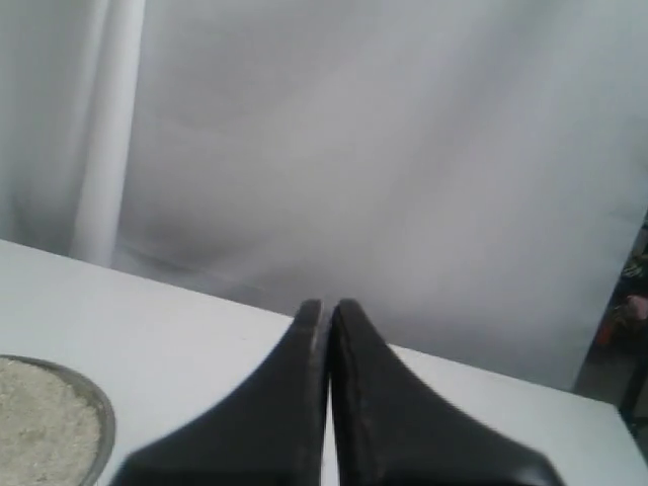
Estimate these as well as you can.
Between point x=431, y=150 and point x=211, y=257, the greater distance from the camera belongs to point x=211, y=257.
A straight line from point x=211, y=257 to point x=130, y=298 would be 203 mm long.
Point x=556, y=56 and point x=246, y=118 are 448 mm apart.
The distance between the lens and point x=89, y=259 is 843 mm.
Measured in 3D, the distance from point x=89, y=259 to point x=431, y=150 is 587 mm.
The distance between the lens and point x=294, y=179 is 795 mm.
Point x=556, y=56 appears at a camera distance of 671 mm.
